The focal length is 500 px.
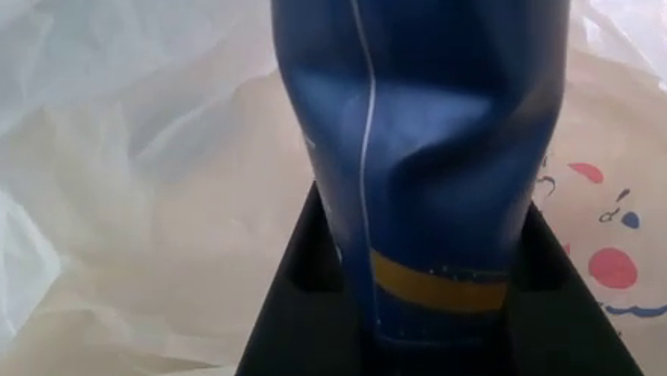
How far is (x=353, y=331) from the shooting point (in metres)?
0.07

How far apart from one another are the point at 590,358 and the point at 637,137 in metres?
0.15

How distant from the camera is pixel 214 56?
6.11 inches

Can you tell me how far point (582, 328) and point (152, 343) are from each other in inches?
5.49

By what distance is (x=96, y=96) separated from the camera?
141 millimetres

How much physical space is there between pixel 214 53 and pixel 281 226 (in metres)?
0.07

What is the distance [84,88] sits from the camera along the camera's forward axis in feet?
0.45

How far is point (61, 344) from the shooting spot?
0.16m

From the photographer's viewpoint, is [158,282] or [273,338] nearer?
[273,338]

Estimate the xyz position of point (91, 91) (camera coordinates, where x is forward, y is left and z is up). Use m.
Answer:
(0.138, 0.066, 0.026)

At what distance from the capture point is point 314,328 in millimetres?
75

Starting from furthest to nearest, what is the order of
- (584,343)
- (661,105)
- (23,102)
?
(661,105) → (23,102) → (584,343)

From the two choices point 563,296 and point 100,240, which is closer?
point 563,296

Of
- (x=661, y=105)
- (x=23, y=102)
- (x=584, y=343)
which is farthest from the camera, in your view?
(x=661, y=105)

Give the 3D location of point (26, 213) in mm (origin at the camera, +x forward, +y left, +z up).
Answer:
(137, 81, -6)

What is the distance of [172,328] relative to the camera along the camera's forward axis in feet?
0.56

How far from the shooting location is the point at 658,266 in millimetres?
178

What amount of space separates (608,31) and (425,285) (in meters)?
0.14

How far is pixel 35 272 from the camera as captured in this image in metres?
0.15

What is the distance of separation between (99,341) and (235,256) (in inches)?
1.98

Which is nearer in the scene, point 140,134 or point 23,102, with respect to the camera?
point 23,102

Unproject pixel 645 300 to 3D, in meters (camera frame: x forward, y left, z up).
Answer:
(0.168, -0.110, -0.040)

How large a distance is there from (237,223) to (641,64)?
155mm
